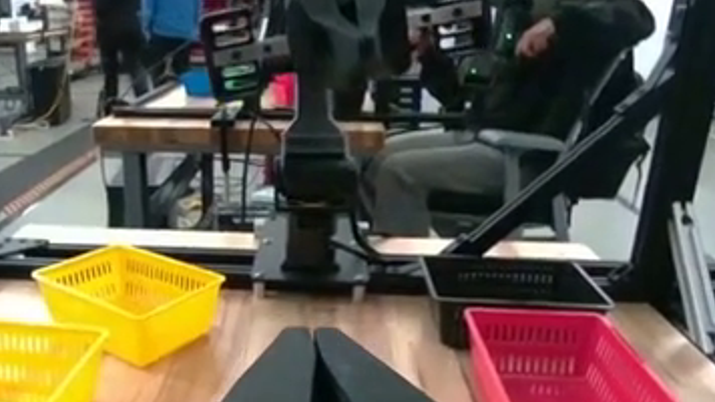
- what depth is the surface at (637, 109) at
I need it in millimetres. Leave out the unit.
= 688
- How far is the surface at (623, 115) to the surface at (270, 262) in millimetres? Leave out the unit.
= 391
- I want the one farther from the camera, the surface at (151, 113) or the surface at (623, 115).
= surface at (151, 113)
